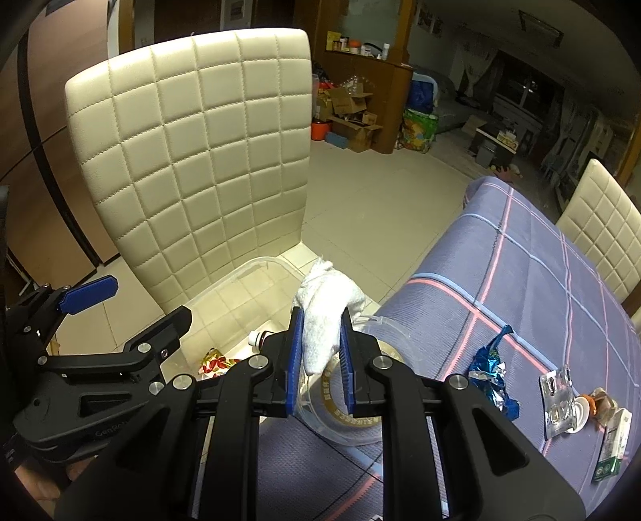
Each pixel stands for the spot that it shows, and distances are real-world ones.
Query: Tell me the distance between the point at x=261, y=462 and the point at x=297, y=349.
Result: 0.10 m
Query: Tell me the distance between the point at x=446, y=165 and the point at x=336, y=212.
Result: 1.59 m
Query: Tell me the distance between the point at x=332, y=229 and the point at x=349, y=155.
Result: 0.97 m
Query: Is the point at x=332, y=229 nearer to the camera than the point at x=261, y=462, or the other way round?
Result: the point at x=261, y=462
